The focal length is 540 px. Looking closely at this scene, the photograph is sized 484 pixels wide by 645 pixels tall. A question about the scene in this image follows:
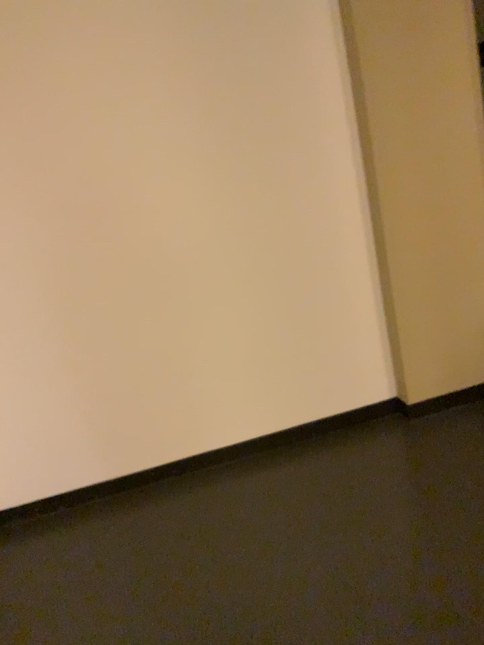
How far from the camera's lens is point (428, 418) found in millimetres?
2887

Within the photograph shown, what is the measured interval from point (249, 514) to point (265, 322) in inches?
36.7

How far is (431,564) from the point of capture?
191cm

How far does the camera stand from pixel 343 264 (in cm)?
281

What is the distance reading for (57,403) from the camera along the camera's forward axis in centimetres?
266

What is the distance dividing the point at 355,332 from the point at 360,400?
39cm

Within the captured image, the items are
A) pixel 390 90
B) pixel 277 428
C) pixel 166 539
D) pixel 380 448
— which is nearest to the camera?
pixel 166 539

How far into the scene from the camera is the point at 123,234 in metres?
2.55

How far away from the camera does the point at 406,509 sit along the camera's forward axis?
222cm

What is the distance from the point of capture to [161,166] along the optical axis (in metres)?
2.52

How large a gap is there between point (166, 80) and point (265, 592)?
2.15 meters

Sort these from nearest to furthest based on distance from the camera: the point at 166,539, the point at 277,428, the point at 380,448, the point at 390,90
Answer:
the point at 166,539
the point at 390,90
the point at 380,448
the point at 277,428

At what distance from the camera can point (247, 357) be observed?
9.23 ft

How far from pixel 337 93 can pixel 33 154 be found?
4.77 ft

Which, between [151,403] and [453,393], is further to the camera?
[453,393]

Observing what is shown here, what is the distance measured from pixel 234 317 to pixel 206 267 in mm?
295

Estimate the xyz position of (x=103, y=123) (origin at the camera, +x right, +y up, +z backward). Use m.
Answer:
(-0.61, 0.86, -2.43)

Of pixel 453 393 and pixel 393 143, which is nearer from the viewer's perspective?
pixel 393 143

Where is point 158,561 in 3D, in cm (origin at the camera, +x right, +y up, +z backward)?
(-34, -101, -223)

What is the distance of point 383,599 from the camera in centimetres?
181

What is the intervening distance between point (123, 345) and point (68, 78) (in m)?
1.23

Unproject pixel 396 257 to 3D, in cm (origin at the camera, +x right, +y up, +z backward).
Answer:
(78, 29, -272)

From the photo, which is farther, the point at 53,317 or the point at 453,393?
the point at 453,393
